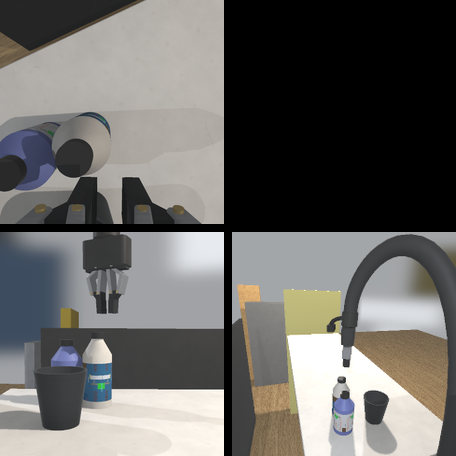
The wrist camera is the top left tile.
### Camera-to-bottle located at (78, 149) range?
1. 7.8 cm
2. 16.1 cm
2.

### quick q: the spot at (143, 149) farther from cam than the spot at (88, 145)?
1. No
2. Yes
2.

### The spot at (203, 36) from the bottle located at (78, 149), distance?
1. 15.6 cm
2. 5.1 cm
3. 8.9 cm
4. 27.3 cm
4.

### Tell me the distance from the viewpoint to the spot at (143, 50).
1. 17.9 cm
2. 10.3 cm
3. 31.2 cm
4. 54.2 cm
3.

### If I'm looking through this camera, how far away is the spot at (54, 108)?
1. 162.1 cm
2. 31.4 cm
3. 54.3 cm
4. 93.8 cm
2.

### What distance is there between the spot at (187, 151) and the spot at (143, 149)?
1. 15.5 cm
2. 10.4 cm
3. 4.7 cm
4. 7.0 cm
4.

